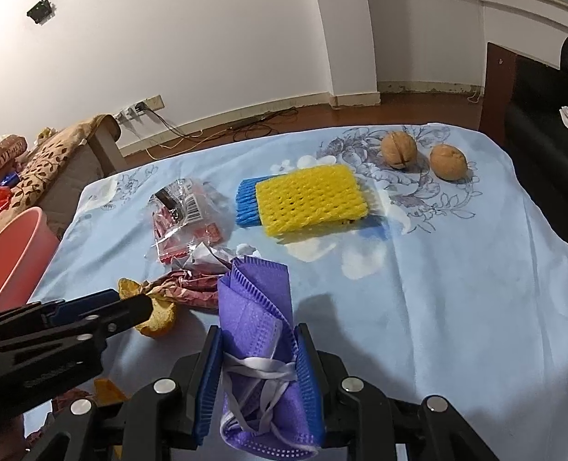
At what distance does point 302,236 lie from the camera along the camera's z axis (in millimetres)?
216

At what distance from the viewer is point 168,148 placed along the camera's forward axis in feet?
5.159

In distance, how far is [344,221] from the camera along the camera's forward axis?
212 mm

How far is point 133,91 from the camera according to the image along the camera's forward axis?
4.605 ft

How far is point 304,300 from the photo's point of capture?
17.7cm

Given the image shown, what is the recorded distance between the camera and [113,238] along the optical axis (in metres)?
0.258

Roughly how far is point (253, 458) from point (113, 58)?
1.876 m

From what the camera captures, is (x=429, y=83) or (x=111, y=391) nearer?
(x=111, y=391)

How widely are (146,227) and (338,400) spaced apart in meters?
0.246

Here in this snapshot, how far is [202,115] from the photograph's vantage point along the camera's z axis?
1.605 m

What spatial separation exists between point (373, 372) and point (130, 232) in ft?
0.818

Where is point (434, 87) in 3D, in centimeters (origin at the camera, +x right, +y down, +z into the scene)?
(110.2, -106.3, 165.2)

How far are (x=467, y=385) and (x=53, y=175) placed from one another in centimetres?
87.6

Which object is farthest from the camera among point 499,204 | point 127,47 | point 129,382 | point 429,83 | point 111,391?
point 429,83

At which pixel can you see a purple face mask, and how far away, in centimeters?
(258, 318), 11.0 centimeters

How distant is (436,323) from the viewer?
147 mm

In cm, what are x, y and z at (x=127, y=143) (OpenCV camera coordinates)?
(-103.1, -61.9, 163.2)

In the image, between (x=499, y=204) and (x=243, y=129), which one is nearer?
(x=499, y=204)
